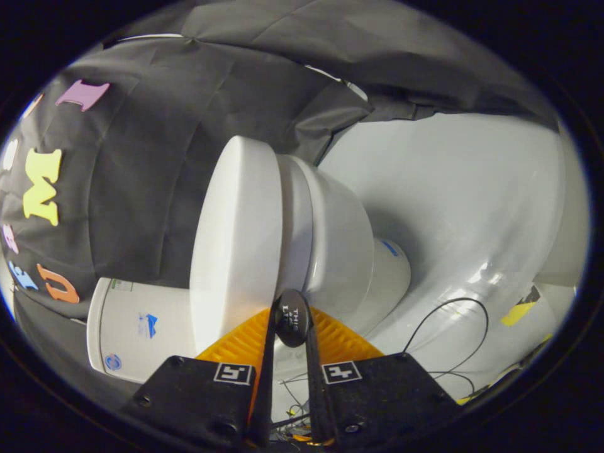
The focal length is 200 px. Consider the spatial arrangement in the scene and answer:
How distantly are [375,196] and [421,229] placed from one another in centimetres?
21.9

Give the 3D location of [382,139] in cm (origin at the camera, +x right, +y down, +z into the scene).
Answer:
(31.5, -38.4, 66.7)

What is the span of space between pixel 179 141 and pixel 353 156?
29.02 inches

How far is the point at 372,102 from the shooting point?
660 mm

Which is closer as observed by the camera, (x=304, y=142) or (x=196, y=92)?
(x=196, y=92)

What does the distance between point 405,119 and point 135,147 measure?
106.5cm

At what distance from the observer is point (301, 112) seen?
0.789m

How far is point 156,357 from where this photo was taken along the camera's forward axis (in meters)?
0.252

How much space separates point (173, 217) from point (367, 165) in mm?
884

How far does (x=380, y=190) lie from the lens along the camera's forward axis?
62.4 centimetres

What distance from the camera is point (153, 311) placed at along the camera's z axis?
0.371 metres

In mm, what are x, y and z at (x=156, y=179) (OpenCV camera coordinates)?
(-620, -236, 684)

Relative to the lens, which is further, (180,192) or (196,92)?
(180,192)

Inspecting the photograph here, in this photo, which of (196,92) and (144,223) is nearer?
(196,92)

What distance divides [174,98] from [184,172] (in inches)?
15.64

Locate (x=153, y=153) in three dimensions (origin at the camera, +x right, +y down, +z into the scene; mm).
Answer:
(-607, -352, 616)

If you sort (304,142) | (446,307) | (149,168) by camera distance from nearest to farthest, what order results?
1. (446,307)
2. (149,168)
3. (304,142)

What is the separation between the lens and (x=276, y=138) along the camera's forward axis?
85.2 centimetres

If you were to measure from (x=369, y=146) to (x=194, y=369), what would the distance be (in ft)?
2.802

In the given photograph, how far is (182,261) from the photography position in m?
0.954

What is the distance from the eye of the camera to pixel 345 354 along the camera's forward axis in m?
0.077

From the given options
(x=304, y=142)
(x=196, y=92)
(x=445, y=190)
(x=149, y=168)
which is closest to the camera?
(x=445, y=190)

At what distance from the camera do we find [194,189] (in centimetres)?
81.0
